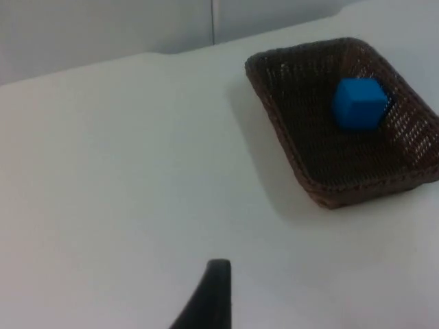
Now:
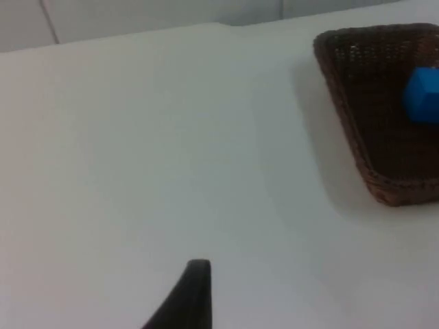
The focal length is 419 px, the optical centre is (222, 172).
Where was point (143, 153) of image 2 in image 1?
[88, 186]
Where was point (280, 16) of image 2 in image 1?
[213, 41]
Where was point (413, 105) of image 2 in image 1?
[342, 115]
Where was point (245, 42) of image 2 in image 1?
[181, 68]
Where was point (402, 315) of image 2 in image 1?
[353, 313]
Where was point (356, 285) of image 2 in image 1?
[308, 290]
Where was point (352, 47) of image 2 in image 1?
[282, 66]
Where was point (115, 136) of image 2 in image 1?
[57, 172]
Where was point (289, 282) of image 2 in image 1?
[244, 297]
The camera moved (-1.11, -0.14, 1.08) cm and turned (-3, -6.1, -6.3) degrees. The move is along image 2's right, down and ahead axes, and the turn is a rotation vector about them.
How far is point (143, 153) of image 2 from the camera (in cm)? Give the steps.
Match in image 1: (88, 186)
Lens distortion: small
Corrected for the turn = (88, 186) rotated by (3, 6.1, 6.3) degrees = (136, 152)
Parallax in x = 136 - 143 = -7 px, too small to triangulate
Depth ~ 54.4 cm
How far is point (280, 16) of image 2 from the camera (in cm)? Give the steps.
Match in image 1: (213, 41)
Lens distortion: small
Corrected for the turn = (213, 41) rotated by (3, 6.1, 6.3) degrees = (274, 18)
Parallax in x = 274 - 280 = -6 px, too small to triangulate
Depth ~ 78.0 cm
